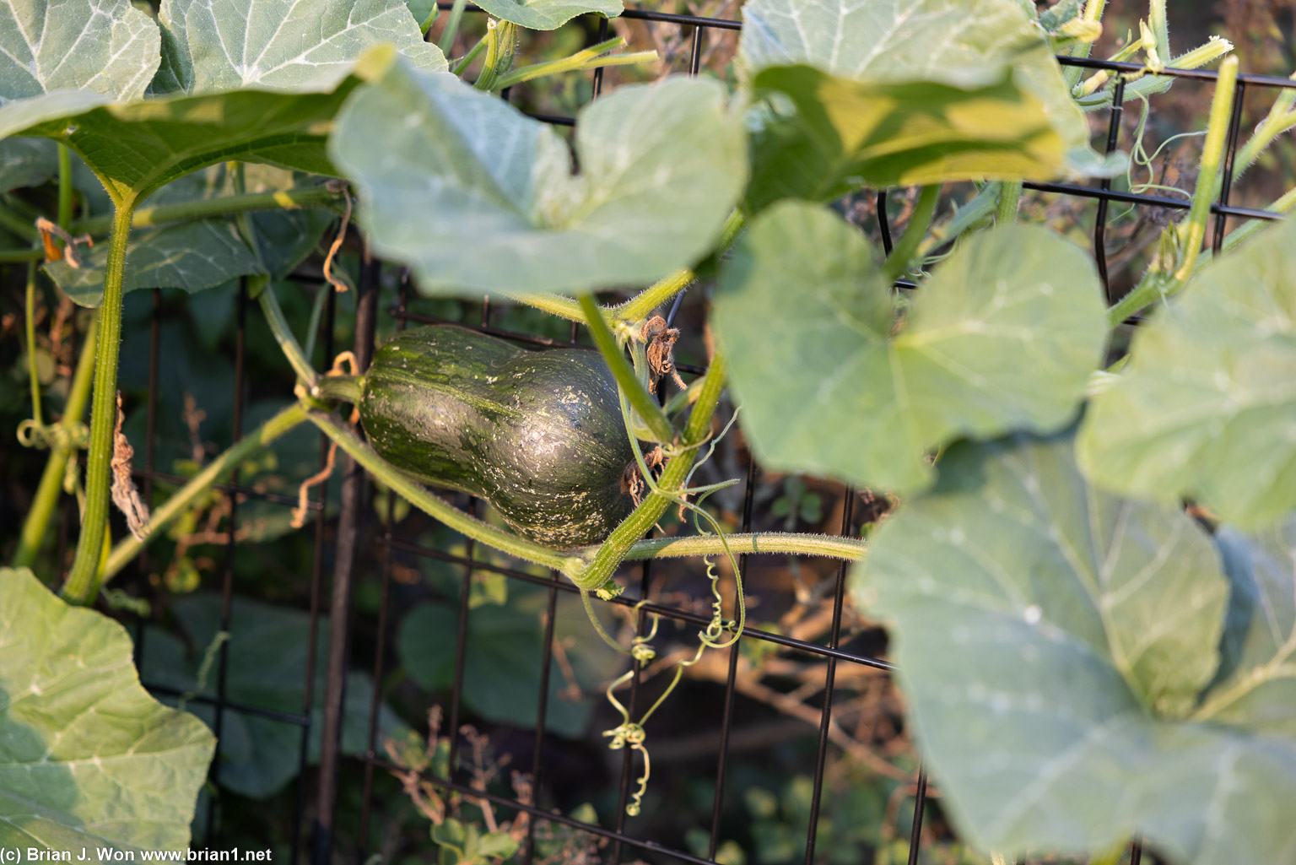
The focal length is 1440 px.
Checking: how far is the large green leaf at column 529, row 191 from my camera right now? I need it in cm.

59.3 centimeters

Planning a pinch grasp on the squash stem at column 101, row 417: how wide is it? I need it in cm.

1.1 centimeters

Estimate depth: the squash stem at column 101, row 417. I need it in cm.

84.5 centimeters

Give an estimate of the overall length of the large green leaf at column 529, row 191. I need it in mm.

159 millimeters

